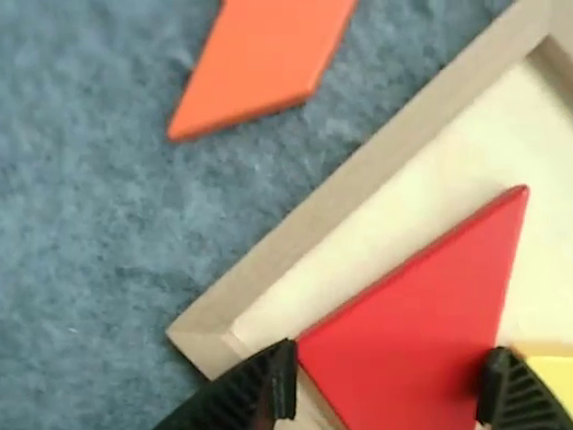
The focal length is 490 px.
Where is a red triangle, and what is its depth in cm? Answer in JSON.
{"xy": [394, 360], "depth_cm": 12.0}
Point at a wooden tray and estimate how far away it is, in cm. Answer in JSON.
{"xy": [539, 106], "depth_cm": 11.8}
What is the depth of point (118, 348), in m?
0.124
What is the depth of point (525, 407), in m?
0.097
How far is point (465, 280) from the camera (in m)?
0.117
